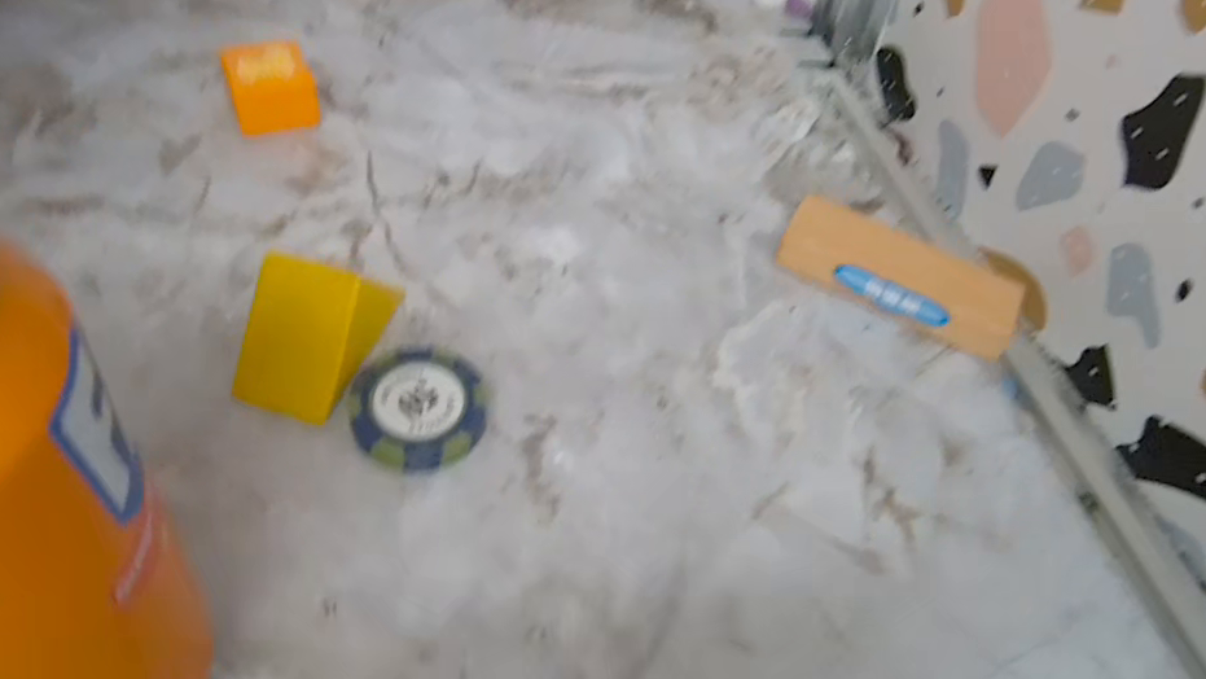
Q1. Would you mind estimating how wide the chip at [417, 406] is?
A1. ~4.2 cm

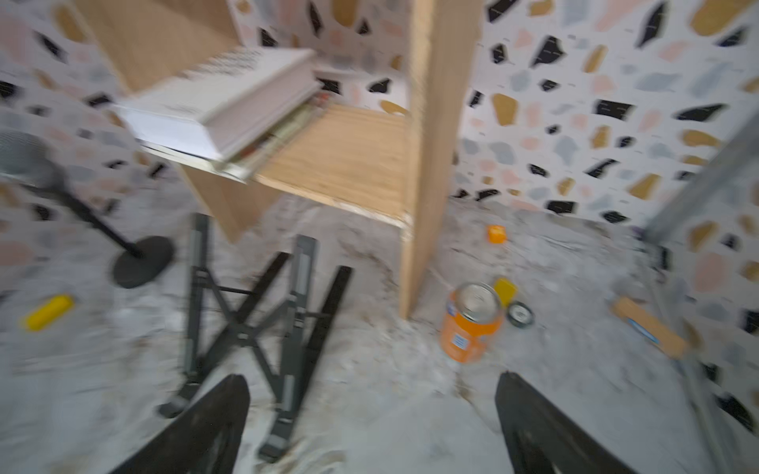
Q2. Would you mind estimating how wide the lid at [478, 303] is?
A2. ~5.1 cm

